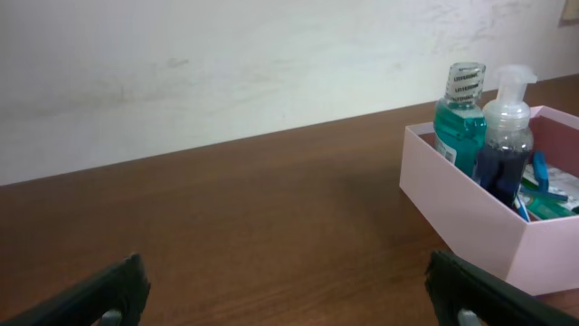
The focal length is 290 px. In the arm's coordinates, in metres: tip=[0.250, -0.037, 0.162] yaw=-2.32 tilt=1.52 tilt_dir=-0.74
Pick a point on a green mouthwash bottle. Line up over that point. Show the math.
Green mouthwash bottle: pixel (459, 120)
Spot straight below the gripper: below the picture
Gap right in the picture ~ 0.164 m
Gap up in the picture ~ 0.208 m
Picture right, in the arm's axes = (cos(yaw), sin(yaw)) = (cos(-2.32), sin(-2.32)) = (-0.681, -0.732)
Picture up, in the arm's axes = (-sin(yaw), cos(yaw)) = (0.732, -0.681)
Move = gap right * picture right + gap up * picture up = 0.164 * (-0.681, -0.732) + 0.208 * (0.732, -0.681) = (0.041, -0.262) m
New position = tip + move = (0.250, -0.037) + (0.041, -0.262) = (0.291, -0.299) m
Distance to move = sqrt(0.041**2 + (-0.262)**2) = 0.265 m
Lined up already (within 0.02 m)? 0.265 >= 0.02, so no
